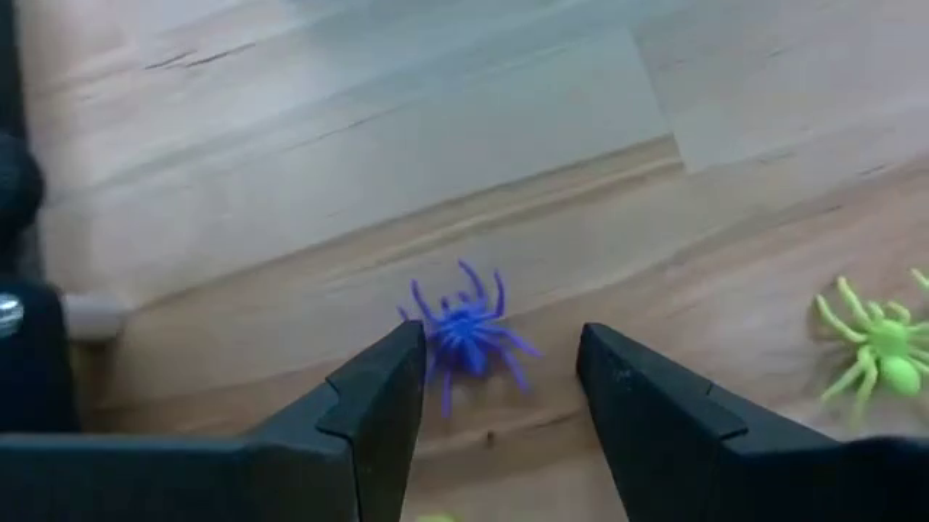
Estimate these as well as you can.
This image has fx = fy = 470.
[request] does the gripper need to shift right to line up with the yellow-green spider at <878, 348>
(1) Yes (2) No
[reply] 1
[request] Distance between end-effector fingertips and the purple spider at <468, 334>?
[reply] 1.1cm.
